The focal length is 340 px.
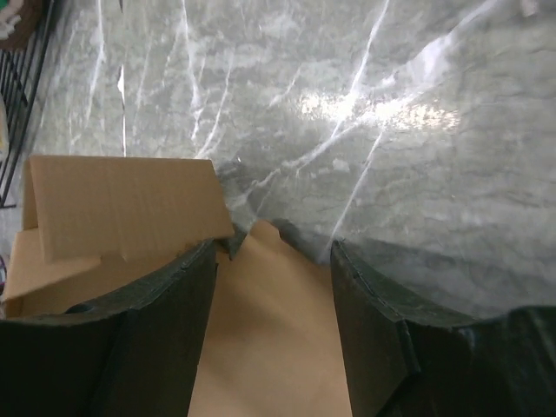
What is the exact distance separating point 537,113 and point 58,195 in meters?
0.185

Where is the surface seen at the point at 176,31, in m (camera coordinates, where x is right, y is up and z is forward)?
(-0.068, 0.111, 0.215)

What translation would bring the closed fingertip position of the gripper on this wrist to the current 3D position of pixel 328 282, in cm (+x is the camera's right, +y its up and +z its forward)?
(2.7, -1.9, 2.1)

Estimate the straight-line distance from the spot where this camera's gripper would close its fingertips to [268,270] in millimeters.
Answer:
44

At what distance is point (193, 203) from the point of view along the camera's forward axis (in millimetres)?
182

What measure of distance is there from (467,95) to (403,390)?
10.3 cm

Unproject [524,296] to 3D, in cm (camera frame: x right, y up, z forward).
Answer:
(8.5, -3.2, 11.9)

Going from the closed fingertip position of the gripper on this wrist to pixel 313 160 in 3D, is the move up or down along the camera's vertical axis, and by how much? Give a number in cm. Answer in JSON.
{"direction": "up", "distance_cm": 4.1}

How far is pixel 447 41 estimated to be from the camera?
0.122 metres

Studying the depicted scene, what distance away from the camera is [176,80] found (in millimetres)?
222

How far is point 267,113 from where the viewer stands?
0.179 meters

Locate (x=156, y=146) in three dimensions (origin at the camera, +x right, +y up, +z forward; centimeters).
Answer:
(-9.3, 4.4, 24.8)

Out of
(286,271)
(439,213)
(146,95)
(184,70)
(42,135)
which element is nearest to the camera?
(439,213)

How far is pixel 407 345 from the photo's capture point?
0.185 ft

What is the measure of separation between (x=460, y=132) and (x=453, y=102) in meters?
0.011

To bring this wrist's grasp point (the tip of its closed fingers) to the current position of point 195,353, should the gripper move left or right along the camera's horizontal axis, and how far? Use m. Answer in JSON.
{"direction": "left", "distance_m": 0.025}

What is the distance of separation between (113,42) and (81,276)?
195 mm

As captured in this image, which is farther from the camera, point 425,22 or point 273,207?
point 273,207

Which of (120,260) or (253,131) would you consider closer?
(120,260)

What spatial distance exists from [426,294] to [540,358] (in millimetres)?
117

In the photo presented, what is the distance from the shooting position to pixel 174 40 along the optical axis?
21.7 centimetres

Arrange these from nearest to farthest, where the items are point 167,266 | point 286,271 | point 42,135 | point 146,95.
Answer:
point 167,266, point 286,271, point 146,95, point 42,135

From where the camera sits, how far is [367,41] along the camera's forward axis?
0.140 meters

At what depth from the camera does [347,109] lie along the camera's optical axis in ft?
0.494

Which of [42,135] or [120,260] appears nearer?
[120,260]

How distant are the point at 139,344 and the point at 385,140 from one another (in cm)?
11.6

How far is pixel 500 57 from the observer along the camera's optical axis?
0.371 feet
